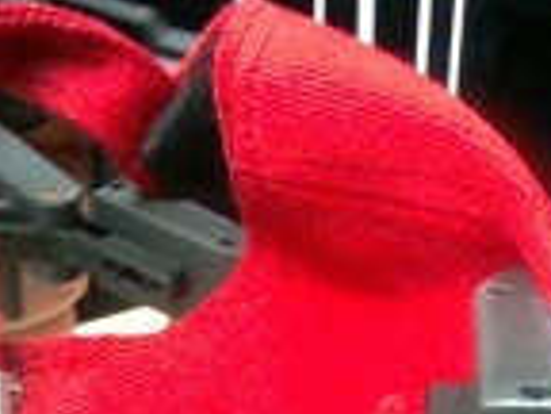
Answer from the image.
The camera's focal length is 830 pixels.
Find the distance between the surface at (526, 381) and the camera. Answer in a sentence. It's 77 millimeters away.
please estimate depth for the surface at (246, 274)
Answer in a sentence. The depth is 141 millimeters.
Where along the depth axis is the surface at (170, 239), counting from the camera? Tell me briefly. Maybe 171 millimeters.
